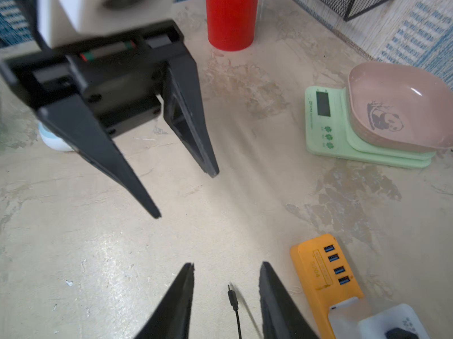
1. Would the orange power strip have to move rightward in the picture to reach its centre?
no
2. Suppose the image is mirrored across its horizontal midline. Is the orange power strip then left or right of centre?
right
